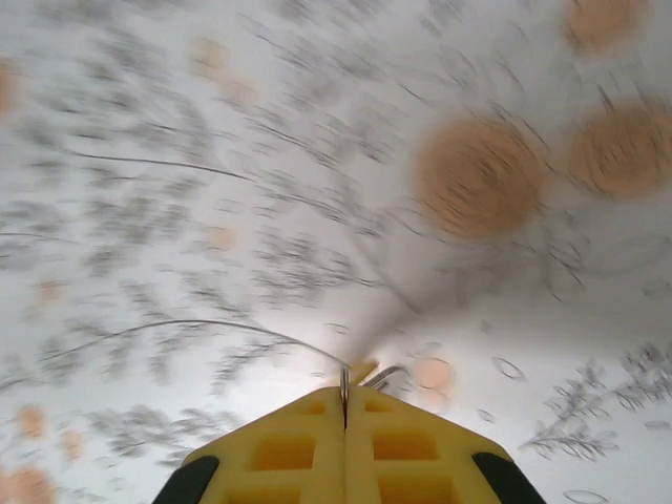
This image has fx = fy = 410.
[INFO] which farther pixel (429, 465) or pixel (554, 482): Pixel (554, 482).
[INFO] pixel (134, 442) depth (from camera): 182mm.
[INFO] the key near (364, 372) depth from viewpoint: 145mm.
